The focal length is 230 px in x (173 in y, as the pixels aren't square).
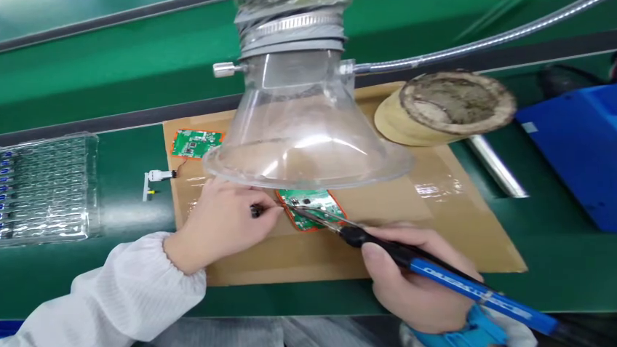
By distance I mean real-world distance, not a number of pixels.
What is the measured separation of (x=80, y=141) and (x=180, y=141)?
183mm

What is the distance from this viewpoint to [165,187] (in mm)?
306

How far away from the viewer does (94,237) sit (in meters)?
0.267

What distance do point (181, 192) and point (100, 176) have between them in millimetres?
155

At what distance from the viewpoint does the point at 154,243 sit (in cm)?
22.4

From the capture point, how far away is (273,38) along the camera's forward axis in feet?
0.514

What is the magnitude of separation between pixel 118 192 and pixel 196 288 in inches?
8.30

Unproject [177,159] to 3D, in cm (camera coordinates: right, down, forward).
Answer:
(-17.9, -2.3, 30.2)

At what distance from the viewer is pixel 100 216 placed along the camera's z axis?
0.903 feet

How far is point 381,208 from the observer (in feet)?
1.186

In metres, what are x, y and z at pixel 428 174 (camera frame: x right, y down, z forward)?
(0.133, -0.001, 0.383)

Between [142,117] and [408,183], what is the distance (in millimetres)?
402

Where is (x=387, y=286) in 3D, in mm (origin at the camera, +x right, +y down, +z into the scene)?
(56, 123, 261)

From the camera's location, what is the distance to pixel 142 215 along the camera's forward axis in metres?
0.291

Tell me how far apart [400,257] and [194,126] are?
11.68 inches

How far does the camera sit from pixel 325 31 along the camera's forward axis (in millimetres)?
165

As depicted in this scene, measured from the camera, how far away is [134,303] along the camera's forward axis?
0.188 meters
